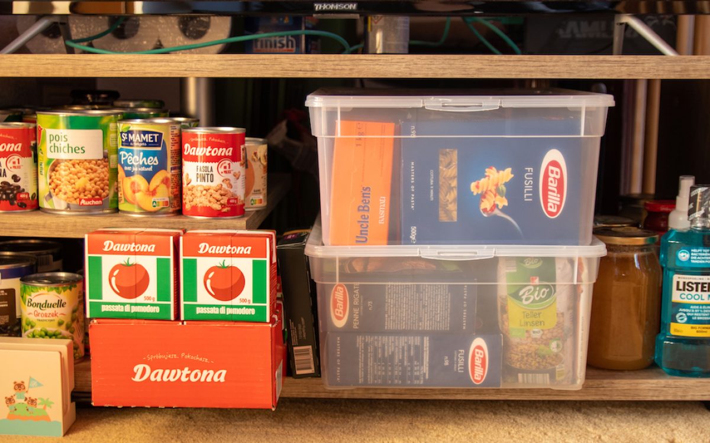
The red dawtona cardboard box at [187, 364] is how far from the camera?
117 cm
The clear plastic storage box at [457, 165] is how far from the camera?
121 cm
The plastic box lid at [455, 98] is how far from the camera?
120 cm
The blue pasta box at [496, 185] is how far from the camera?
122 cm
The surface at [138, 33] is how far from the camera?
147 cm
